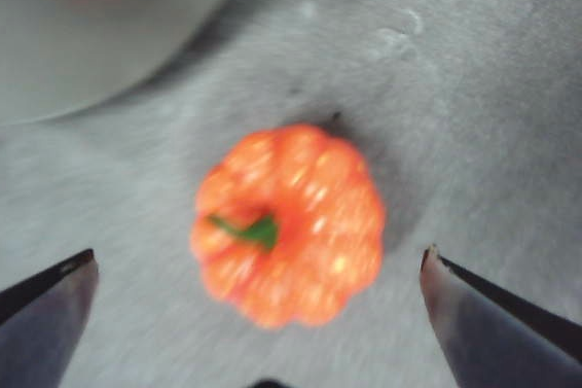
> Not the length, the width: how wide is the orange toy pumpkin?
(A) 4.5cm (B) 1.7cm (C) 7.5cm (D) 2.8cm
C
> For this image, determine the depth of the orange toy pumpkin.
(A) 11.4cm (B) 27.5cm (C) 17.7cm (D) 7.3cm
C
